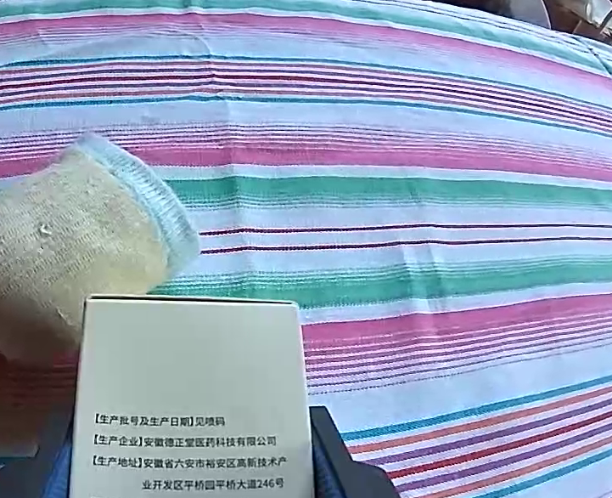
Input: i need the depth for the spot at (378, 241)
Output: 0.205 metres
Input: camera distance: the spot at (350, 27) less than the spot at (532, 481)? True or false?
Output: false
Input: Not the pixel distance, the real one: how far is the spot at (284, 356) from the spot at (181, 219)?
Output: 0.060 metres
